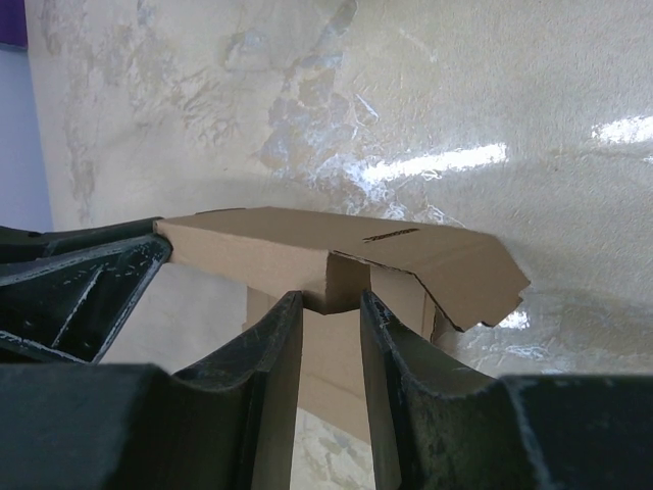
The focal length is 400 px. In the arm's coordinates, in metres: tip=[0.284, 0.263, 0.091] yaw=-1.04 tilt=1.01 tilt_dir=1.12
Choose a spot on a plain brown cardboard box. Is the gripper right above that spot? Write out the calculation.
Plain brown cardboard box: pixel (441, 276)
Spot straight below the gripper: (330, 299)
Offset right in the image ≈ 0.035 m
Offset up in the image ≈ 0.010 m
Image right, in the arm's axes = (cos(yaw), sin(yaw)) = (cos(-1.04), sin(-1.04)) = (0.506, -0.862)
Image up, in the arm's axes = (-sin(yaw), cos(yaw)) = (0.862, 0.506)
Move = offset right * image right + offset up * image up = 0.035 * (0.506, -0.862) + 0.010 * (0.862, 0.506) = (0.026, -0.025) m
Target = tip + move = (0.284, 0.263) + (0.026, -0.025) = (0.310, 0.238) m
Distance to move = sqrt(0.026^2 + (-0.025)^2) = 0.036 m
Lined up (within 0.02 m)? 0.036 >= 0.02, so no
